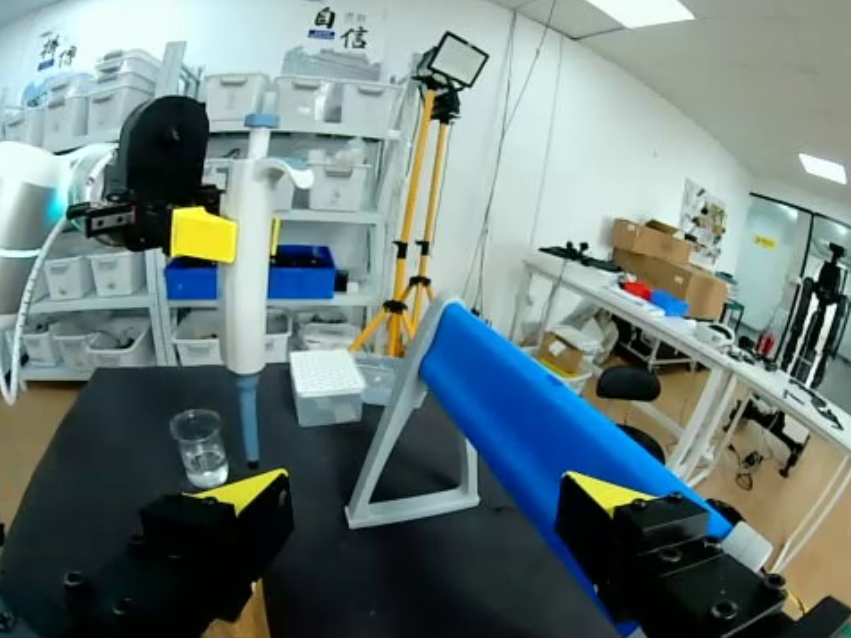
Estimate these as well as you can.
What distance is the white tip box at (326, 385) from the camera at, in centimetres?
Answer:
The depth is 55 cm.
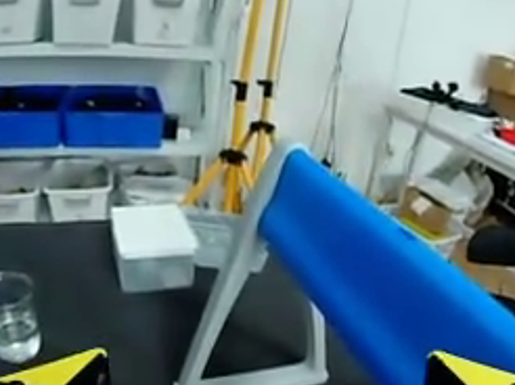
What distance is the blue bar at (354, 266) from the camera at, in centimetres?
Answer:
The depth is 24 cm.
